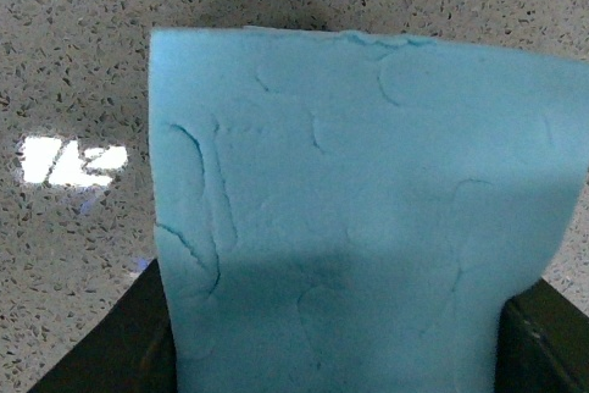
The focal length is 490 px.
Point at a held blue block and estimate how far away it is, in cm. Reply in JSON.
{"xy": [378, 197], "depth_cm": 6.6}
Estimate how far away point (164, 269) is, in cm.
6.7
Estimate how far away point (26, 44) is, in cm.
16.2
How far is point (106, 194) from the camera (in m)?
0.177
